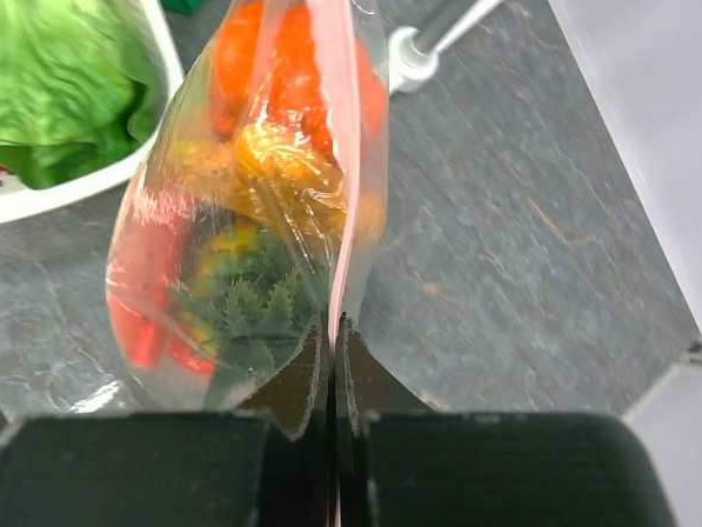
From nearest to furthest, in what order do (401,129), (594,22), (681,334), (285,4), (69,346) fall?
(285,4) → (69,346) → (401,129) → (594,22) → (681,334)

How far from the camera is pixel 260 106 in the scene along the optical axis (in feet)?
0.500

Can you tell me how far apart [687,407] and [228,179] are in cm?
66.5

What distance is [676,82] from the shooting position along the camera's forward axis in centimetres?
52.1

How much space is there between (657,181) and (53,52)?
655 mm

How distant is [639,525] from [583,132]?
638mm

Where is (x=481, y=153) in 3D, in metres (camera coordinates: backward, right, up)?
(-0.516, 0.145, 0.123)

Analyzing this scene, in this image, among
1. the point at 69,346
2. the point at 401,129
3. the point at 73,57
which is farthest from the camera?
the point at 401,129

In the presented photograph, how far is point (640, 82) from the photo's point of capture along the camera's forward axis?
0.551 meters

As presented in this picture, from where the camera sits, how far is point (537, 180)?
54.3 centimetres

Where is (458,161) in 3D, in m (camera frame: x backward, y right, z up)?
(-0.504, 0.116, 0.111)

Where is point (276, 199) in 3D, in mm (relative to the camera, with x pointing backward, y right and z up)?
(-149, -24, 21)

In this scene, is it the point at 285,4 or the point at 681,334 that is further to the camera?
the point at 681,334

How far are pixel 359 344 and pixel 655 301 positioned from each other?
2.048ft

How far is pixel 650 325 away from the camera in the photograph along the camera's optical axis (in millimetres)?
595

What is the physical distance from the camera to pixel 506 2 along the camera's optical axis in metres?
0.547

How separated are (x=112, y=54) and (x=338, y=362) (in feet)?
0.935

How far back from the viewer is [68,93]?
278 mm

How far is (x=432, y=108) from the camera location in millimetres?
496

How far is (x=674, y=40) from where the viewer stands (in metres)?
0.504

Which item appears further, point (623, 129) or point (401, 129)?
point (623, 129)

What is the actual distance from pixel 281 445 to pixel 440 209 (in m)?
0.467

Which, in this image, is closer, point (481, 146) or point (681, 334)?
point (481, 146)
